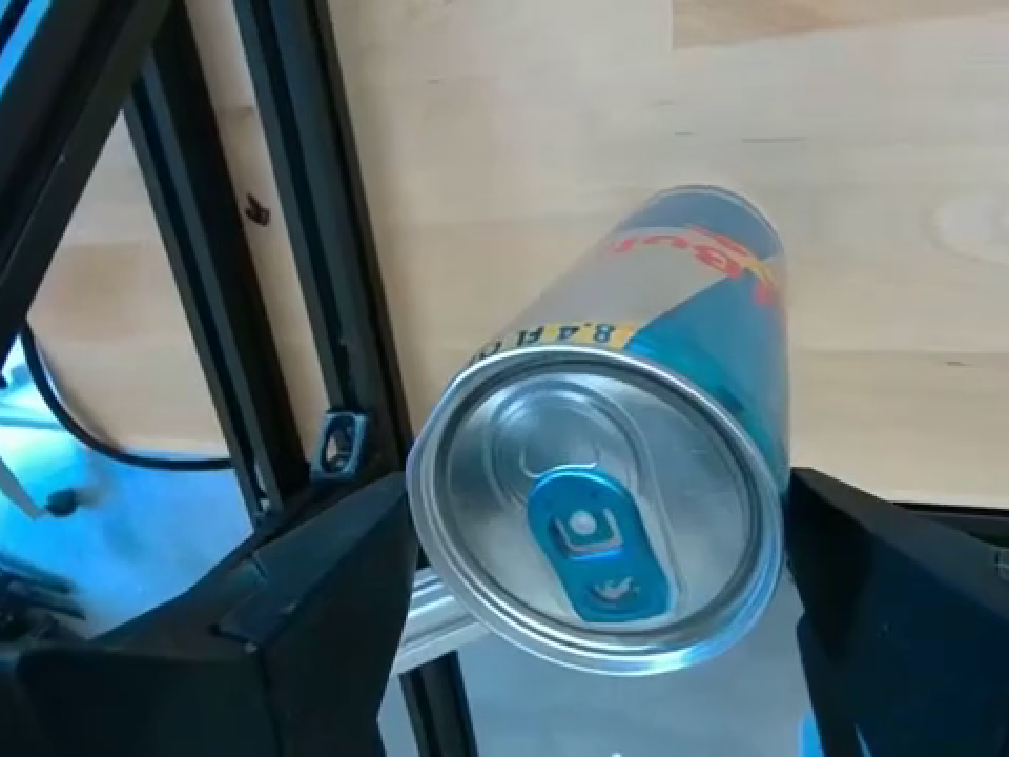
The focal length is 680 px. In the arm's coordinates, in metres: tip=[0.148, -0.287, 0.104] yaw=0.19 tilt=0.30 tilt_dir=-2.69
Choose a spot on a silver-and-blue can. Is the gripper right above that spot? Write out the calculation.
Silver-and-blue can: at (646, 505)
Going straight down, the gripper lands at: (607, 504)
Offset right in the image ≈ 0.007 m
Offset up in the image ≈ 0.006 m
Image right, in the arm's axes = (cos(yaw), sin(yaw)) = (cos(0.19), sin(0.19)) = (0.982, 0.189)
Image up, in the arm's axes = (-sin(yaw), cos(yaw)) = (-0.189, 0.982)
Move = offset right · image right + offset up · image up = 0.007 · (0.982, 0.189) + 0.006 · (-0.189, 0.982) = (0.006, 0.007) m
New position = tip + move = (0.148, -0.287) + (0.006, 0.007) = (0.154, -0.280) m
Length of the move = √(0.006² + 0.007²) = 0.009 m
Lined up (within 0.02 m)? 0.009 < 0.02, so yes
